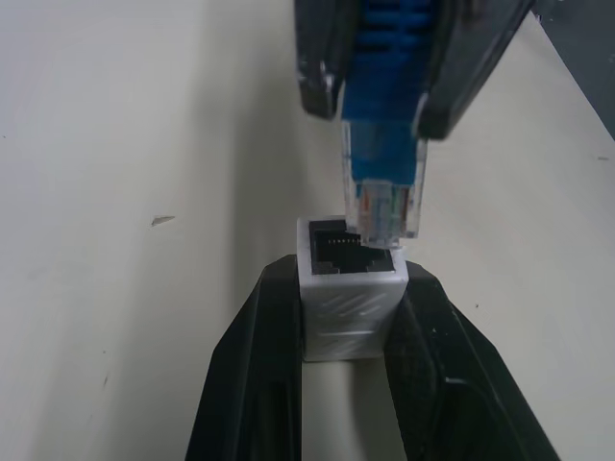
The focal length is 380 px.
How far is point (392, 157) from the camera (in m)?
0.060
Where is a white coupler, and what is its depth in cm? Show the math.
Position in the image: (350, 291)
Edges: (300, 291), (406, 284)
Apparent span = √((406 - 300)² + (291 - 284)²) = 106 px
Actual span ≈ 2.0 cm
Depth = focal length · actual span / apparent span = 380 · 2.0 / 106 = 7.2 cm
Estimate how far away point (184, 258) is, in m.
0.118
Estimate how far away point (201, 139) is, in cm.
15.2
